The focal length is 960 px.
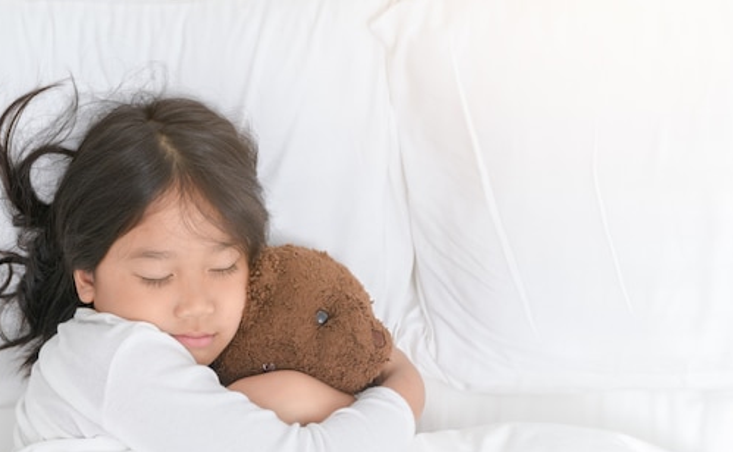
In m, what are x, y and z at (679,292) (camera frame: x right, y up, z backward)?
(0.37, -0.08, -1.15)

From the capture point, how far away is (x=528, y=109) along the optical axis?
3.76ft

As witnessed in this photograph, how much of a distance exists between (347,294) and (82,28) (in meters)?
0.52

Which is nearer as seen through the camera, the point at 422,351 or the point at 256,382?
the point at 256,382

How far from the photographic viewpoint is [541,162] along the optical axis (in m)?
1.14

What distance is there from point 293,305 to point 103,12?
0.51m

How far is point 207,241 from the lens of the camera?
3.34ft

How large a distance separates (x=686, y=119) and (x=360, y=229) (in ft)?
1.34

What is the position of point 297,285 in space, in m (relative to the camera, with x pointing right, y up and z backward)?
(-0.07, -0.06, -1.03)

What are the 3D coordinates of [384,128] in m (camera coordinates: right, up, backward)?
(0.02, 0.12, -1.21)

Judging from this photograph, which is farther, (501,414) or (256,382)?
(501,414)

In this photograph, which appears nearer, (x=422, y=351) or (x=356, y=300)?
(x=356, y=300)

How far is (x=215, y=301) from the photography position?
3.29 feet

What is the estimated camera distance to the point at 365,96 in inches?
47.2

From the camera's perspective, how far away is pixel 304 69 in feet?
3.92

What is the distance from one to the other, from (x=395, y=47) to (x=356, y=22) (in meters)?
0.06

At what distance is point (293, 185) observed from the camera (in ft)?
3.92

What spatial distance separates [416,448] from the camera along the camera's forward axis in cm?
111

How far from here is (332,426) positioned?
99 cm

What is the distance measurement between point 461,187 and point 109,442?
506 millimetres

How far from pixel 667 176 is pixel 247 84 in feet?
1.69
